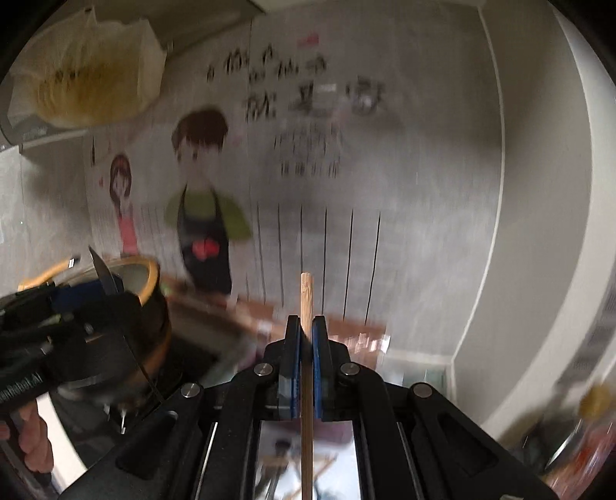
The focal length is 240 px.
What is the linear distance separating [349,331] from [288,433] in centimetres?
21.5

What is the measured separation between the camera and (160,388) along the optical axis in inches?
13.78

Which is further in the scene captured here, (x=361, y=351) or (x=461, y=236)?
(x=361, y=351)

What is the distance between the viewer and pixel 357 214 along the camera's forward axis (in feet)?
1.11

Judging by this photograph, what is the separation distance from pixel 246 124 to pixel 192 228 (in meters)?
0.25

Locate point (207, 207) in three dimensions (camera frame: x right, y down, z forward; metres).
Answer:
(-0.199, -0.107, 0.436)

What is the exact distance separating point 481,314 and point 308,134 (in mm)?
380

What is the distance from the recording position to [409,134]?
266 mm

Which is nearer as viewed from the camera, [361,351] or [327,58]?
[327,58]

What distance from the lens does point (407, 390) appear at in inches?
2.76

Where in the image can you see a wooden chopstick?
[306,292]

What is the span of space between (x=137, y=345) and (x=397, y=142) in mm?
447

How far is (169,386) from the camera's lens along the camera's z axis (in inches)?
14.29

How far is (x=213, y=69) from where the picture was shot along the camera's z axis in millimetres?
314

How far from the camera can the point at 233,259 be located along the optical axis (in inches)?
18.04

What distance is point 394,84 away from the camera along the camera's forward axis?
0.24 meters

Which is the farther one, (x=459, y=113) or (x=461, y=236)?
(x=461, y=236)

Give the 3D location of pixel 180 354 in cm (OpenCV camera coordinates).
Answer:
(-28.8, 21.2, 45.2)
